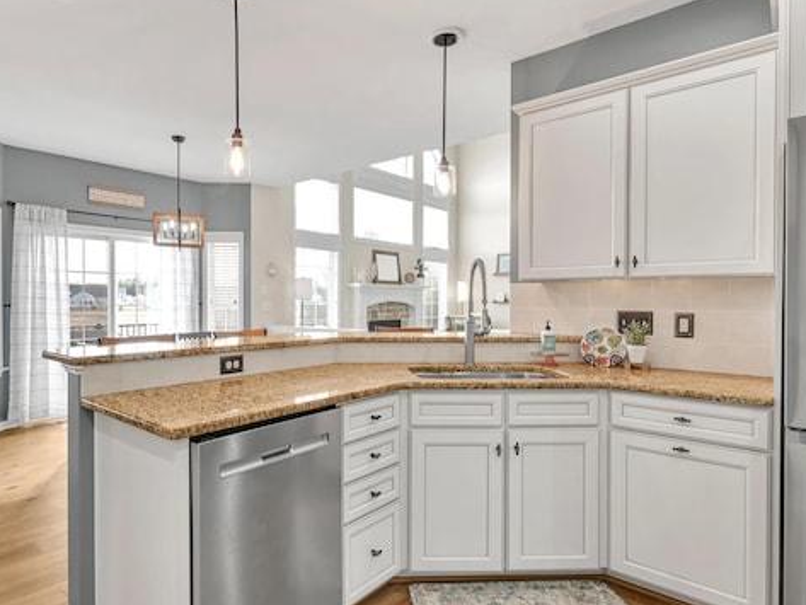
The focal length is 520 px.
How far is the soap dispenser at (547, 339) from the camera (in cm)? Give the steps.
Edge pixels: (548, 319), (549, 355)
Real size ≈ 18.9 cm
Size in the image = sqrt((549 - 548)^2 + (355 - 319)^2) = 36 px
Distance from the camera = focal length * real size / size in the image = 520 * 18.9 / 36 = 273.0 cm
